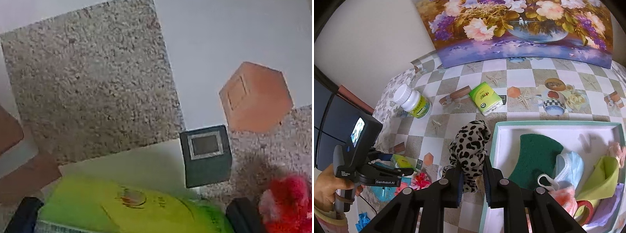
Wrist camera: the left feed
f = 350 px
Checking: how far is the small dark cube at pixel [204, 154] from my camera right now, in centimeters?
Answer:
14.1 cm
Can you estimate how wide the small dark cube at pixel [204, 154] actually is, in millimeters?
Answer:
21 mm
